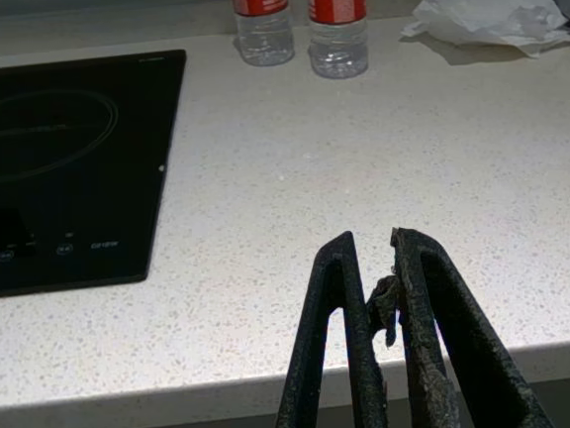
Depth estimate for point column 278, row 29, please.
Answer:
75.6 cm.
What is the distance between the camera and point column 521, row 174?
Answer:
54.7 cm.
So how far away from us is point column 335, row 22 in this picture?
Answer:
69.3 cm.
